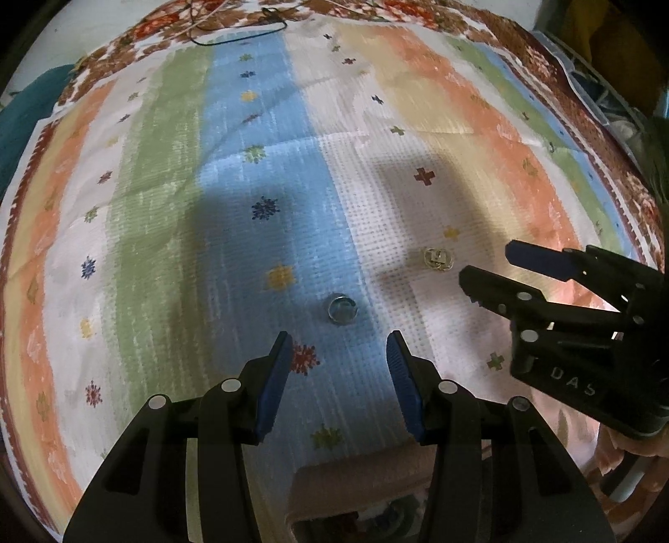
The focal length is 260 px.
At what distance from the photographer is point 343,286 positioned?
0.592ft

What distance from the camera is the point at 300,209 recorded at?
195mm

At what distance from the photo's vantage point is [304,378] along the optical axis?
0.158 meters

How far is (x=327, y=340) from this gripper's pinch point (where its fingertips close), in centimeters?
3.9

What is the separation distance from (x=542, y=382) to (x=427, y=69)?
44.7 cm

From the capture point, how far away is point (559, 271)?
0.121 meters

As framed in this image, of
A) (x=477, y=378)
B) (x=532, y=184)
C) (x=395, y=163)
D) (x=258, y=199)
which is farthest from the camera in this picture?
(x=532, y=184)

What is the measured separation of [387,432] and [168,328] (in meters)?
0.173

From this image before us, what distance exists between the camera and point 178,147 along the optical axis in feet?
0.671

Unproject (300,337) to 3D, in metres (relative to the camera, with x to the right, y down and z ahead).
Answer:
(-0.026, 0.041, 0.167)

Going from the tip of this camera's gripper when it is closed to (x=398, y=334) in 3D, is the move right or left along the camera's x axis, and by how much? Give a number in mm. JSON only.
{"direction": "right", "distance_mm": 27}

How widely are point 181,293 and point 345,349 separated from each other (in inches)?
4.98

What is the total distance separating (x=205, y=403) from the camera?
0.066 meters

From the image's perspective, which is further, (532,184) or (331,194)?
(532,184)

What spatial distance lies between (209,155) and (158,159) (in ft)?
0.214

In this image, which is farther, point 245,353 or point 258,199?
point 258,199

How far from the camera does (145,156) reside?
0.198 m

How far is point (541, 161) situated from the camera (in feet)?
0.881

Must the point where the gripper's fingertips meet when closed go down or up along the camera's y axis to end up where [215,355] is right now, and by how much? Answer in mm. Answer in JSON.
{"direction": "down", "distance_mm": 19}

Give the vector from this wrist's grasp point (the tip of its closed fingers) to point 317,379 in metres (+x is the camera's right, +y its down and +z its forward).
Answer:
(-0.014, 0.033, 0.029)

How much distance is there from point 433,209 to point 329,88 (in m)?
0.189

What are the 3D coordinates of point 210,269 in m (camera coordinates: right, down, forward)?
(-0.095, -0.005, 0.174)

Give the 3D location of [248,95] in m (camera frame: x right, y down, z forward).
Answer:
(-0.106, -0.213, 0.235)

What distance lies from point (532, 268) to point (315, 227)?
0.534 feet

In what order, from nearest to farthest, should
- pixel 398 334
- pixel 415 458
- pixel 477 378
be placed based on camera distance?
pixel 398 334
pixel 415 458
pixel 477 378

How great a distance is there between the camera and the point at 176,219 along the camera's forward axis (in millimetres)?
181

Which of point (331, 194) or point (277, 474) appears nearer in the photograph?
point (277, 474)
